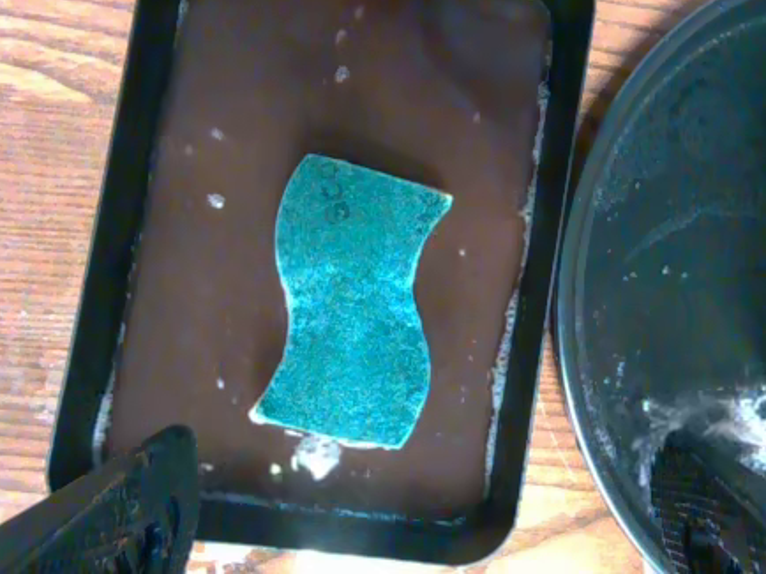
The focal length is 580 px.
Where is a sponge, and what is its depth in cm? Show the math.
Location: (350, 299)
Edges: (335, 441), (370, 169)
Size in the image = sqrt((370 - 335)^2 + (441 - 169)^2) = 274 px
Actual size ≈ 12.6 cm
Depth = focal length * actual size / size in the image = 580 * 12.6 / 274 = 26.7 cm
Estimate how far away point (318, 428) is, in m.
0.26
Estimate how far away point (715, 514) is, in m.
0.08
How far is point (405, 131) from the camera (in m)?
0.27
